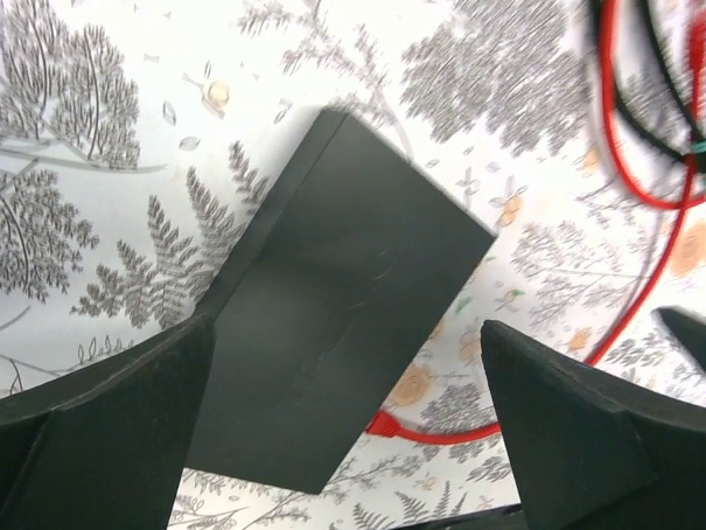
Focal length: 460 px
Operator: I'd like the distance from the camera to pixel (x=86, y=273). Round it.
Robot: 17 cm
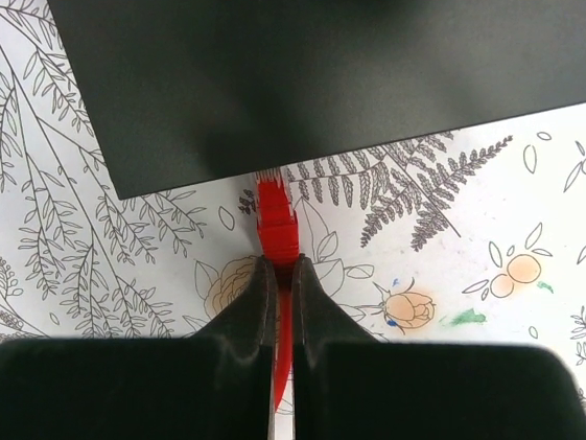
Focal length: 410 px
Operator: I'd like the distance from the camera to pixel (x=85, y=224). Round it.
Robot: 15 cm
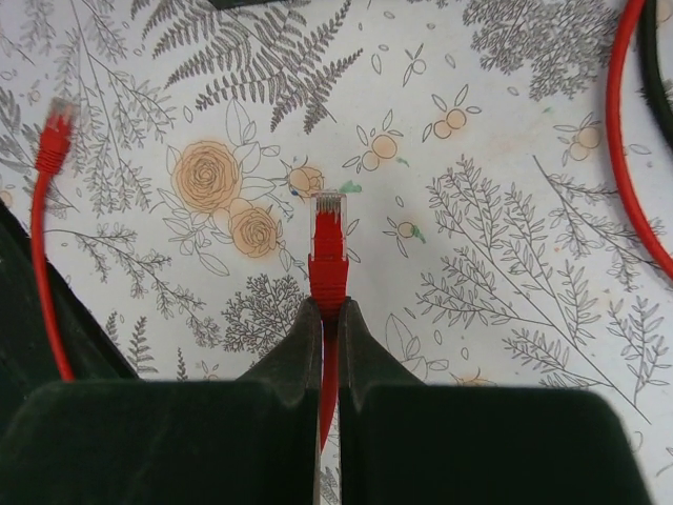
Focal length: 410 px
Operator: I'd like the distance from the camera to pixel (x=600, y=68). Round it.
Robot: 19 cm
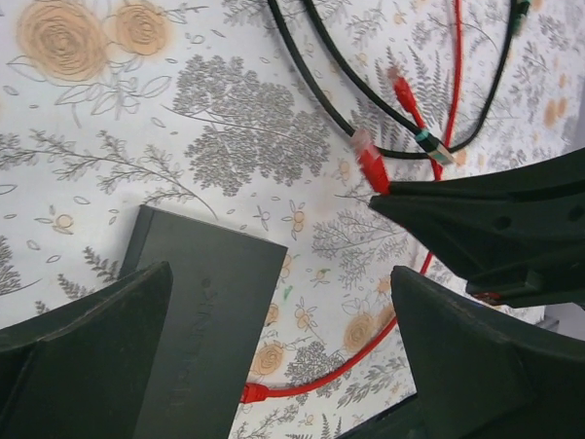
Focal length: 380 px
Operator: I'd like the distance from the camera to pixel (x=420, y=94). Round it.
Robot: 37 cm
